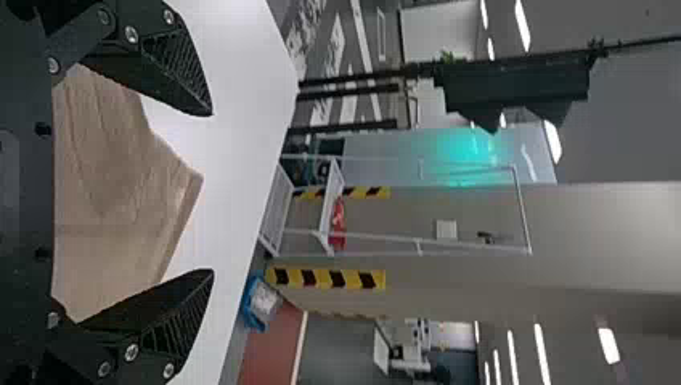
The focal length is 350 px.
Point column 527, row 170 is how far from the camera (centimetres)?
238.4 cm
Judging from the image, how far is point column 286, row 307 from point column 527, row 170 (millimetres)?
2029 mm
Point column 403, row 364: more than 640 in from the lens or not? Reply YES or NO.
NO
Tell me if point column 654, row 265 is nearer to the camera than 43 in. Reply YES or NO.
NO
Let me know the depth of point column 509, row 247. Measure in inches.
70.2 in
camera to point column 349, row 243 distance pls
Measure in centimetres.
229.4 cm
